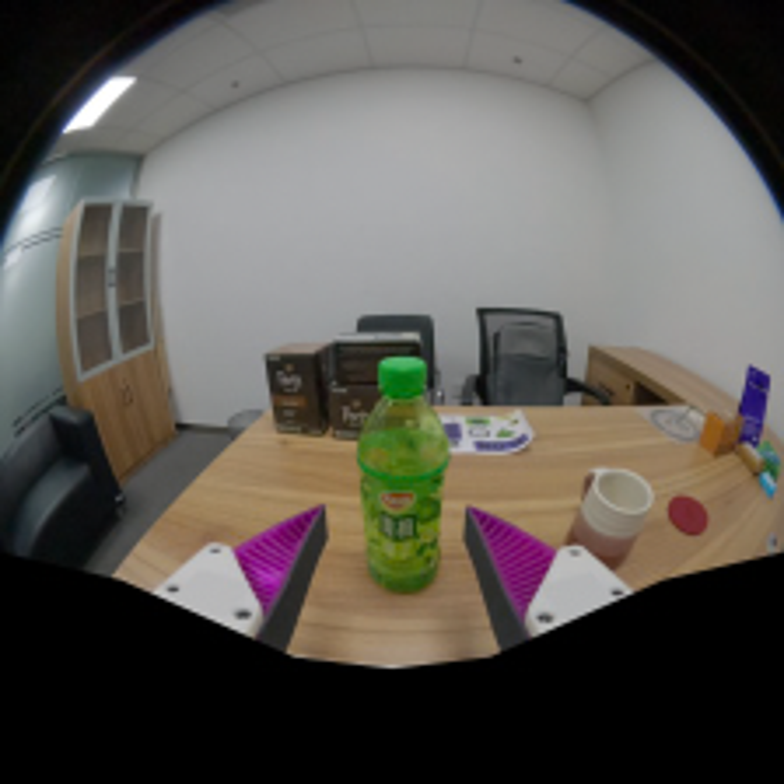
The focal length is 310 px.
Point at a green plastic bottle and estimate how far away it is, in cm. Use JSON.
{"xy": [400, 474], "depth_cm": 18.6}
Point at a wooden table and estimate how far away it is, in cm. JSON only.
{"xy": [246, 491], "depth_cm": 40.0}
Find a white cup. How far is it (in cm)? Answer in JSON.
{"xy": [617, 516], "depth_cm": 18.8}
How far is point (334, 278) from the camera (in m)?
1.586
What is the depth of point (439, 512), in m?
0.216
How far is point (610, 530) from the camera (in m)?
0.193
